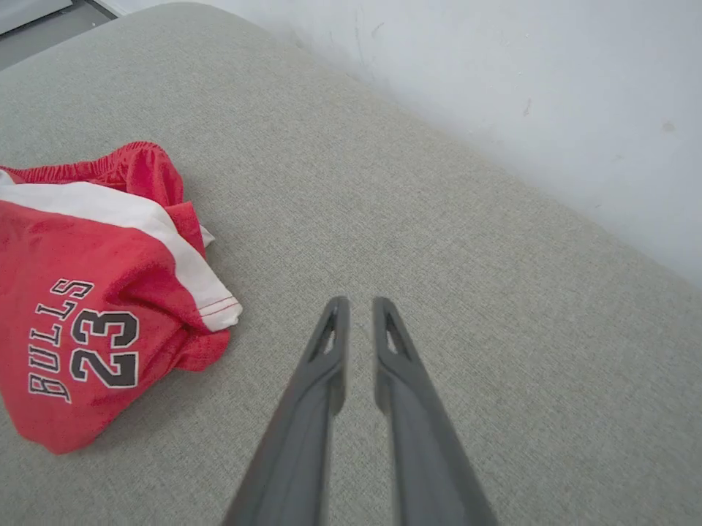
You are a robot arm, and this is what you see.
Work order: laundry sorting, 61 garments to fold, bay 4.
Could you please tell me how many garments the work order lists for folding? The work order lists 61 garments to fold.
Please report the distance between the lens and the spot at pixel (x=55, y=256). [centimetres] Round it. Depth: 20 centimeters.
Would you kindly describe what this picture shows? A crumpled red and white garment with sporty lettering lies on a plain fabric-like surface beside a pale wall, with two gripper fingers reaching in from the bottom.
How far does the camera sit from the shorts near (x=65, y=293)? [centimetres] Round it. Looks like 18 centimeters.
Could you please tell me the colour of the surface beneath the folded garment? Grey, slightly greenish
Work out how far the spot at pixel (x=556, y=47) is from the camera's viewpoint. [centimetres] Round it. Depth: 32 centimeters.
